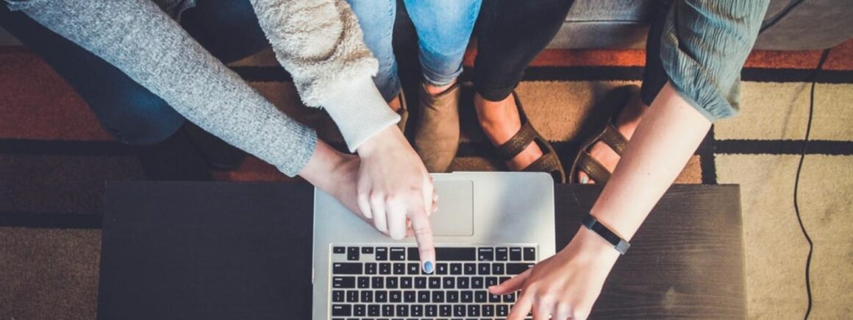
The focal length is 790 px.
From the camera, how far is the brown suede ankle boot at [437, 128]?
4.5 ft
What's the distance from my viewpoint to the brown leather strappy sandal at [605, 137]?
4.6 ft
